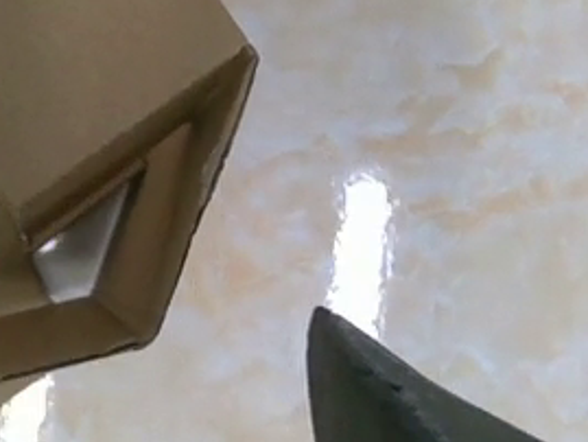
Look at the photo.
Operator: How far is the point at (81, 60) from me, looking through this camera? In cm, please. Roughly is fine. Digits only.
Robot: 17
Operator: So how far away from us is the point at (215, 136) in this picture? In cm, please. Roughly is fine. Digits only.
Robot: 19
Operator: Is it the point at (313, 176) or the point at (73, 103) that's closer to the camera?
Robot: point at (73, 103)
Operator: How far is the point at (73, 103) to the point at (224, 401)? In cm, please. Roughly is fine. Digits only.
Robot: 22
Operator: Where along the depth axis is the point at (436, 18), counting from the camera? In cm, please. Roughly is fine. Digits only.
Robot: 37
